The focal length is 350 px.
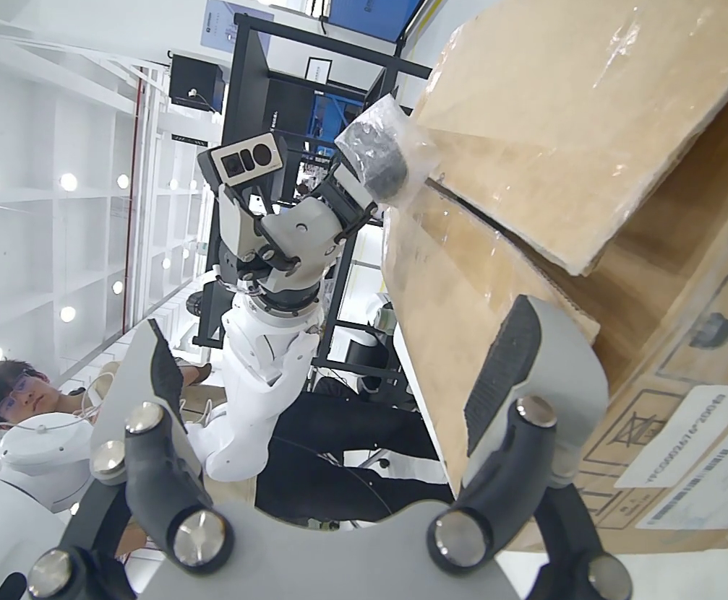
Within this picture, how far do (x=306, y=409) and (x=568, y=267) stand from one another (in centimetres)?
100.0

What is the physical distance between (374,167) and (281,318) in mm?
162

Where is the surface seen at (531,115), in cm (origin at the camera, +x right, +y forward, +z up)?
(7.0, 14.1, 7.7)

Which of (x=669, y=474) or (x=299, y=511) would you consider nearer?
(x=669, y=474)

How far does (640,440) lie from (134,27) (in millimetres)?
3960

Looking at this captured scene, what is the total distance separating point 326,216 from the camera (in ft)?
0.852

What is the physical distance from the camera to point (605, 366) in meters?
0.110

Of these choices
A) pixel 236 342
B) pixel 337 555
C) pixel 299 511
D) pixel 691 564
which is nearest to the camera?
pixel 337 555

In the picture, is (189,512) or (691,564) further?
(691,564)

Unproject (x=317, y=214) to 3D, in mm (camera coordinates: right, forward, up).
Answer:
(-36, 258, 63)

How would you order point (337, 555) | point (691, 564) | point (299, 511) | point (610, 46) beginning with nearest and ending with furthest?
point (337, 555), point (610, 46), point (691, 564), point (299, 511)

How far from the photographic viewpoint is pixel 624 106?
96 mm

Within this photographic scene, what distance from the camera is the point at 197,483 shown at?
2.77 inches

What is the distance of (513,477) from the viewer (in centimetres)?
6.6

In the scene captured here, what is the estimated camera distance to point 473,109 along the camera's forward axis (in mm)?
200

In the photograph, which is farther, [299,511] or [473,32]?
[299,511]

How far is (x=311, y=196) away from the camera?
0.873 ft

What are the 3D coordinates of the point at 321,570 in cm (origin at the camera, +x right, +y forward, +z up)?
(-0.7, 5.6, -4.2)

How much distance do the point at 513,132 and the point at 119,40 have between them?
3.889 metres

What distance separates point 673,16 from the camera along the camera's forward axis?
0.088m

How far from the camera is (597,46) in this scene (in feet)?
0.379

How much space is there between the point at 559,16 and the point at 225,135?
0.747m

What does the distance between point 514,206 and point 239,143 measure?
0.241 meters
